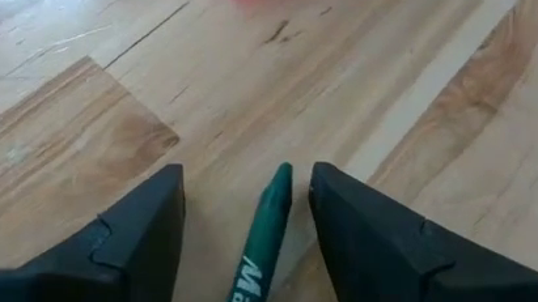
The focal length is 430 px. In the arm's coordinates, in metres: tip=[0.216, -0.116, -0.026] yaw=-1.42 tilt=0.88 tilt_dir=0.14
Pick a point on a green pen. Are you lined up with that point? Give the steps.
Green pen: at (254, 267)
Spot straight below the gripper: (254, 188)
Error right in the image: about -0.002 m
Error up in the image: about -0.023 m
Image right, in the arm's axes = (cos(yaw), sin(yaw)) = (cos(-1.42), sin(-1.42)) = (0.150, -0.989)
Image up, in the arm's axes = (-sin(yaw), cos(yaw)) = (0.989, 0.150)
Move = error right * image right + error up * image up = -0.002 * (0.150, -0.989) + (-0.023) * (0.989, 0.150) = (-0.023, -0.001) m
Target = tip + move = (0.216, -0.116) + (-0.023, -0.001) = (0.193, -0.117) m
Distance to move = sqrt((-0.023)^2 + (-0.001)^2) = 0.023 m
Lined up (within 0.02 m)? 0.023 >= 0.02, so no
